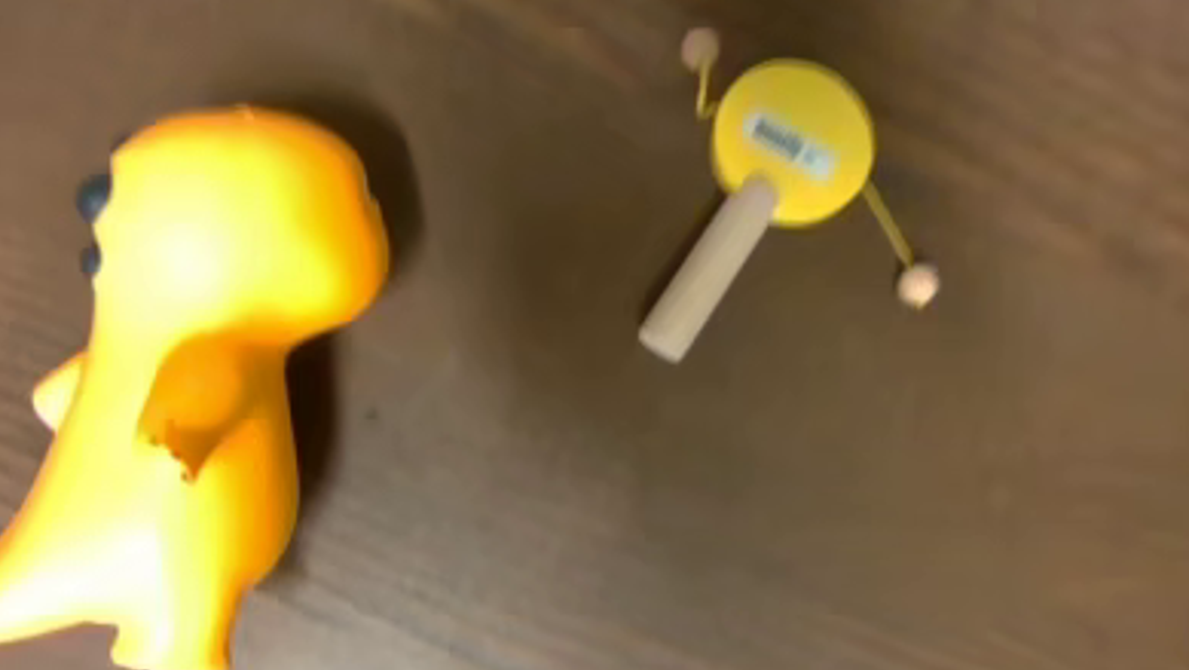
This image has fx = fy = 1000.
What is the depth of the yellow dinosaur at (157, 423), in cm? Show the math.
Physical span ≈ 13.2 cm
Endpoints: (55, 630), (308, 123)
Span in pixels = √((308 − 55)² + (630 − 123)²) = 567 px
Depth = focal length × physical span / span in pixels = 1000 × 13.2 / 567 = 23.3 cm
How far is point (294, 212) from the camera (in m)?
0.237
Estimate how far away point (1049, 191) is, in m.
0.320
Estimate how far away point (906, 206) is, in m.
0.314
